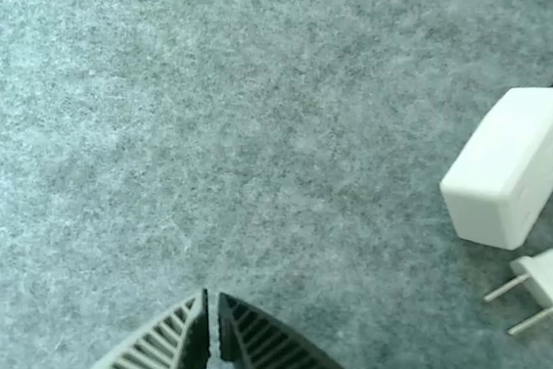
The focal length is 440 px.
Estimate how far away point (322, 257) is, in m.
0.160
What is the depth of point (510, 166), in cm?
13.4
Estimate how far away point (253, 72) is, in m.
0.183
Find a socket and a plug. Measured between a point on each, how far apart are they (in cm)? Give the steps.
Socket: at (510, 167), depth ≈ 13.4 cm
Plug: at (539, 288), depth ≈ 14.3 cm
Difference across the image ≈ 4.0 cm
Depth difference = 14.3 − 13.4 = 0.9 cm
Distance = √(difference across the image² + depth difference²) = √(4.0² + 0.9²) = 4.1 cm
